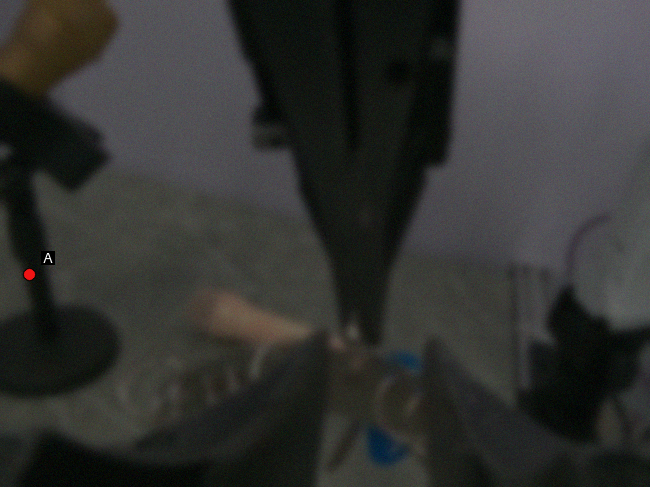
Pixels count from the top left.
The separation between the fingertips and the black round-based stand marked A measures 40 centimetres.
